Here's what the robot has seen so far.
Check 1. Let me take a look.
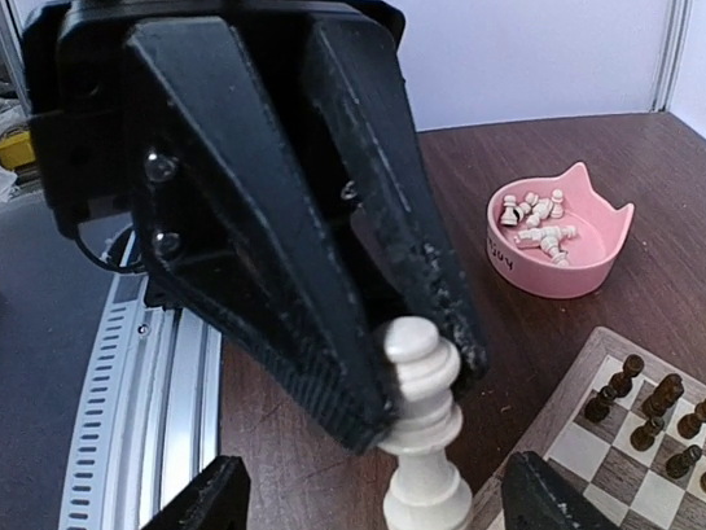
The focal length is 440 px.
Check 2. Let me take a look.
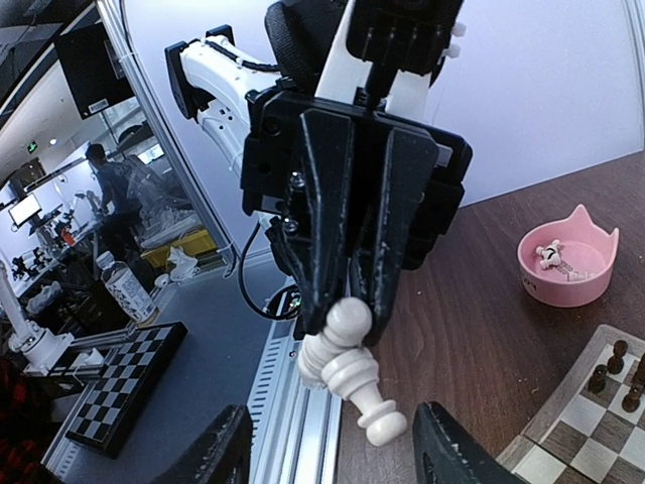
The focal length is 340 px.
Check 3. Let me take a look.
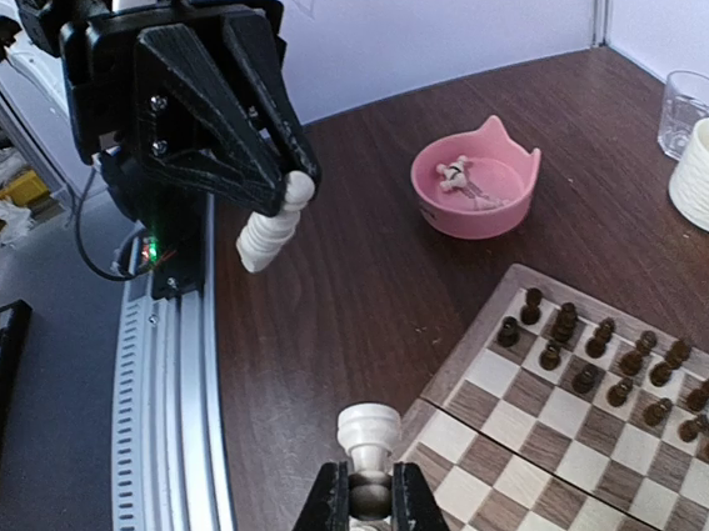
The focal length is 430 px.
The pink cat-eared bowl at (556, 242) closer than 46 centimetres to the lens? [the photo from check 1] yes
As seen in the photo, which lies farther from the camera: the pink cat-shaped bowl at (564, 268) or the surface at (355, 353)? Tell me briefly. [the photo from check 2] The pink cat-shaped bowl at (564, 268).
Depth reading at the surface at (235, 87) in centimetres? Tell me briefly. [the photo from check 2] Around 29.5 centimetres.
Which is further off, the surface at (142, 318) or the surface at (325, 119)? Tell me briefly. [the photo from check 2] The surface at (142, 318), it's more distant.
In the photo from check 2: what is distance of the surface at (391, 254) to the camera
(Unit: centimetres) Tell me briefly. Close to 9.3 centimetres.
